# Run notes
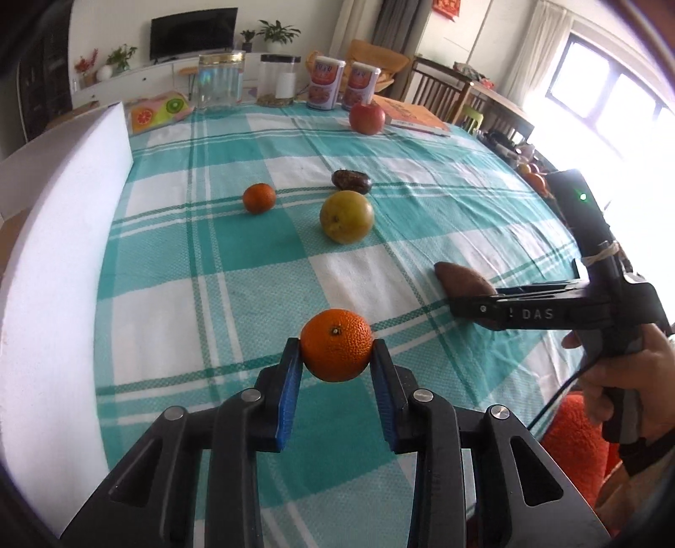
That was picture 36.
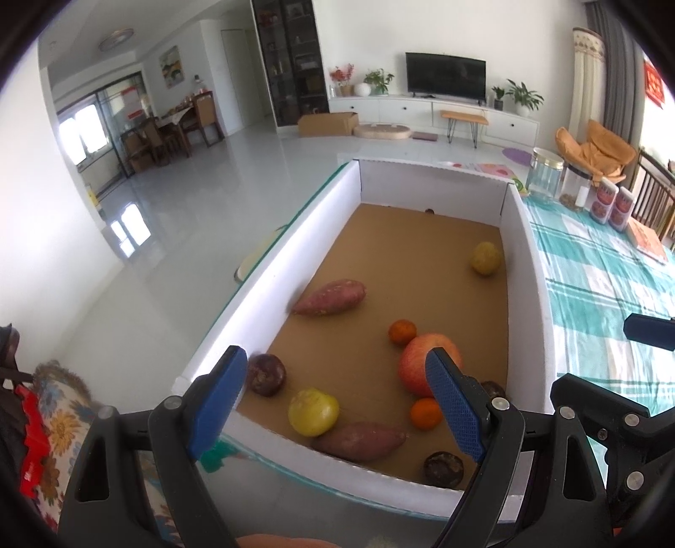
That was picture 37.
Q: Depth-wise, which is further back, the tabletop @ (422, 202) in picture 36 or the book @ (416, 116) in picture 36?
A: book
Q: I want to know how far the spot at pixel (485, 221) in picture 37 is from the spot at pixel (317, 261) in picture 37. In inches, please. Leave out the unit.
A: 12.9
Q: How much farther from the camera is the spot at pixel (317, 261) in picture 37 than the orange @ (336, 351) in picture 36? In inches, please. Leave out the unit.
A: 11.2
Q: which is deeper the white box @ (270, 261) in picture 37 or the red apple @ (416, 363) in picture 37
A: white box
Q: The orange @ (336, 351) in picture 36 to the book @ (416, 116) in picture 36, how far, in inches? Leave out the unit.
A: 25.1
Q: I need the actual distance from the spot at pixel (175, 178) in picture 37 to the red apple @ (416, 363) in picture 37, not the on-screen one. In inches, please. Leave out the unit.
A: 133.6
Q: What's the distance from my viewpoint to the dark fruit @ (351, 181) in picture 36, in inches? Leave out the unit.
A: 10.6
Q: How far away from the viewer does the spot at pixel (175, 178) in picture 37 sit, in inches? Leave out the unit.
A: 102.5
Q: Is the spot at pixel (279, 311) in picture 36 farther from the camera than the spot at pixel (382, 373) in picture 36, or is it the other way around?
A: spot at pixel (279, 311) in picture 36
